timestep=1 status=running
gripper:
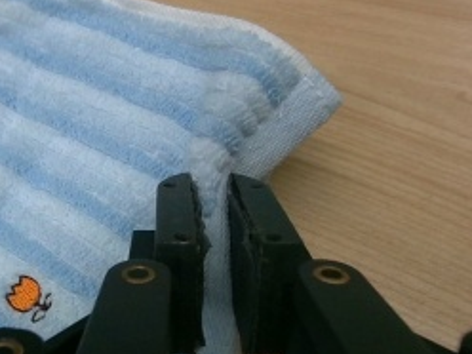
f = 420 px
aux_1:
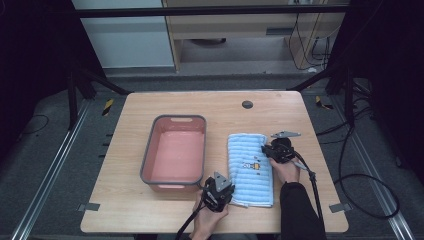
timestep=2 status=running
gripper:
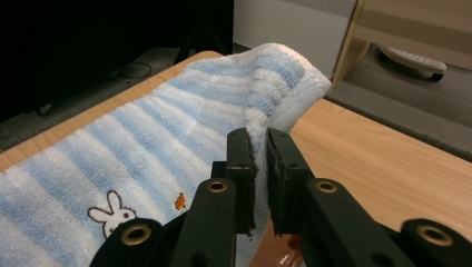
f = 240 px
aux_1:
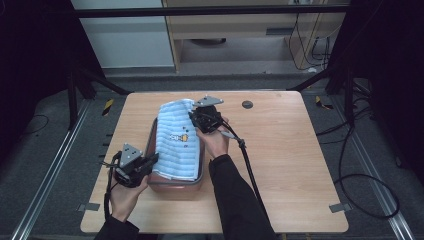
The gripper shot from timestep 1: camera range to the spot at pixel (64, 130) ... 10 centimeters
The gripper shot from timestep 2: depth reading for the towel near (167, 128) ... 16 centimeters
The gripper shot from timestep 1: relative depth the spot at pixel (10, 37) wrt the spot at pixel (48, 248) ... 4 centimeters
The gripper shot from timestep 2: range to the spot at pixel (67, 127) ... 36 centimeters
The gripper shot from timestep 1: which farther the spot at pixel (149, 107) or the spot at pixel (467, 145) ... the spot at pixel (467, 145)
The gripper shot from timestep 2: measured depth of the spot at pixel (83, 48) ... 120 centimeters
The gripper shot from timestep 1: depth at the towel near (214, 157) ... 10 centimeters
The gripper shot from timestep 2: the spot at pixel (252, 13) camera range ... 140 centimeters
